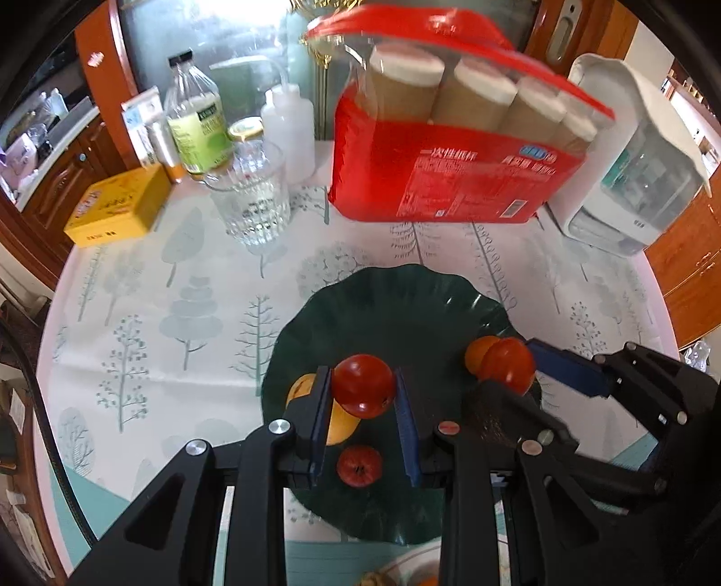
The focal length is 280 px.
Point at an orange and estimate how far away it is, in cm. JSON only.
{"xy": [474, 354], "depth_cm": 21.8}
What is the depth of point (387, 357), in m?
0.237
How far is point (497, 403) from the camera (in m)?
0.113
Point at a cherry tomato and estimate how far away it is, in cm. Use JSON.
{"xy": [361, 383], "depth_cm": 10.8}
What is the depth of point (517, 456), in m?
0.063
